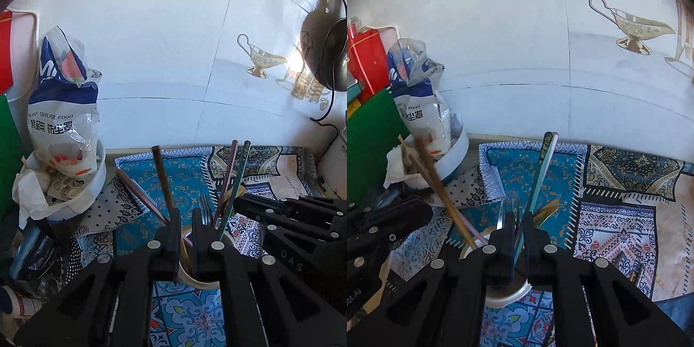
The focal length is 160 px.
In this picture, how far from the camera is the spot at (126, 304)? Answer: ~4.3 cm
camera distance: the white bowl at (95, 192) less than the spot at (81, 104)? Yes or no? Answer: no
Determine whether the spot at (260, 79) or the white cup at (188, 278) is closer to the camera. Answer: the white cup at (188, 278)
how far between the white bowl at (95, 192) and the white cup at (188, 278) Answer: ~19.0 cm
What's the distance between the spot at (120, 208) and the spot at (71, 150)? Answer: ~15.4 cm
